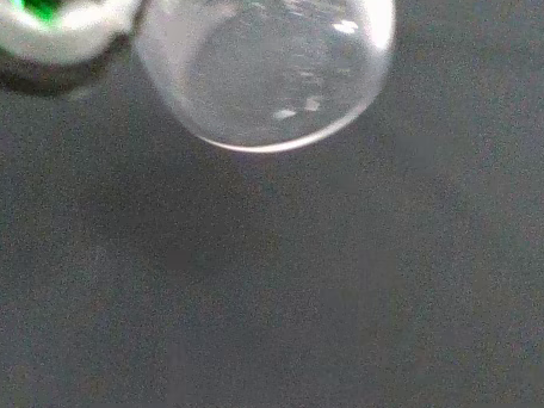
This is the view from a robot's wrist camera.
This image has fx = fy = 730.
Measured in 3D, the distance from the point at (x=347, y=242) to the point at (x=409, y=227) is 2.8 cm.
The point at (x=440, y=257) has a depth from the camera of 24.5 cm.
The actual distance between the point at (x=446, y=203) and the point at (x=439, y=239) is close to 2.6 cm.
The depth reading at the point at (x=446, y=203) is 27.5 cm.
